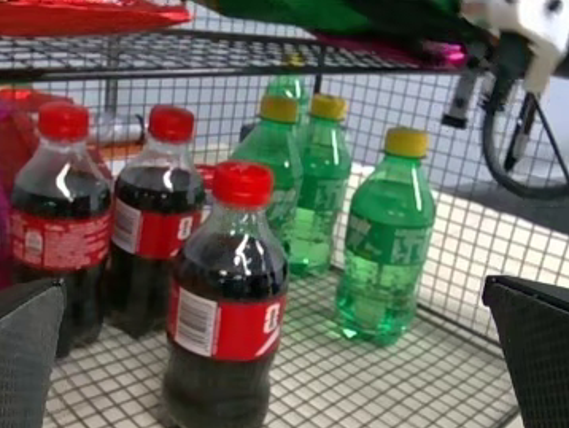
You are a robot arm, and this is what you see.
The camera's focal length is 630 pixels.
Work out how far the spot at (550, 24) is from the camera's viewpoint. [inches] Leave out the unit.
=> 9.9
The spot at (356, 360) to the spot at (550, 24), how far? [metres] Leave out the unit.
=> 0.266
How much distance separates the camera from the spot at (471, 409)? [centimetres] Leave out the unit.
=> 41.1
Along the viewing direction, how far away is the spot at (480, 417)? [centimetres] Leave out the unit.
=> 40.5
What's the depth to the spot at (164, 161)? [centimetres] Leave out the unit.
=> 38.3
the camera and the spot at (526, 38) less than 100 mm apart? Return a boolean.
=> False
